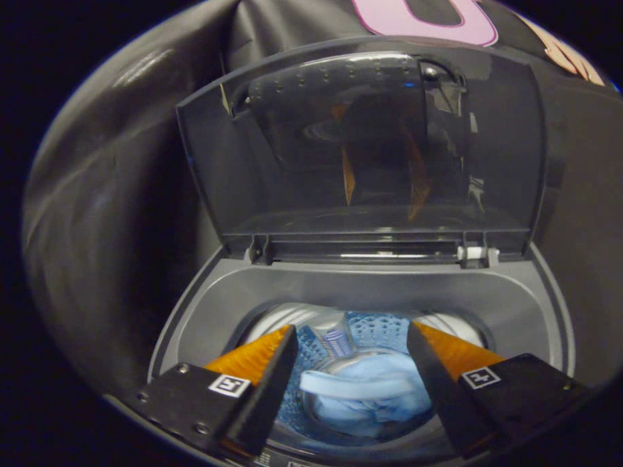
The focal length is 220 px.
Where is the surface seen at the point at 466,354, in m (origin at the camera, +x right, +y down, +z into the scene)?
(0.079, 0.076, 0.080)

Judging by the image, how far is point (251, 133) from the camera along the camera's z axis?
37.3 centimetres

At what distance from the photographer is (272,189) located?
0.42 meters

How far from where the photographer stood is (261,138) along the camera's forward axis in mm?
379

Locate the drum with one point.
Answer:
[456,325]

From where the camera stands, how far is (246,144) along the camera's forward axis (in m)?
0.38

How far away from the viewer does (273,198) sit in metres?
0.43

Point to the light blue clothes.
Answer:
(365, 395)

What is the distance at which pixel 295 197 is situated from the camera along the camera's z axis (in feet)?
1.39

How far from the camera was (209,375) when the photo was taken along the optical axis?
0.244 feet

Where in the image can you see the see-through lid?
(361, 144)

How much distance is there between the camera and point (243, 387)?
2.69 inches

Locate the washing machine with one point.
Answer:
(527, 307)
